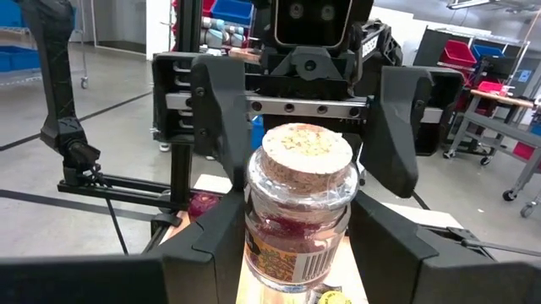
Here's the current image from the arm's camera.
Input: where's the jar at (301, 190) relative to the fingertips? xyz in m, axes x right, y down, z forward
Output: (-0.001, -0.007, -0.023)
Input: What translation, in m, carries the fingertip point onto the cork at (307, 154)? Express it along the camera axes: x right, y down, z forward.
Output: (0.001, -0.018, -0.018)
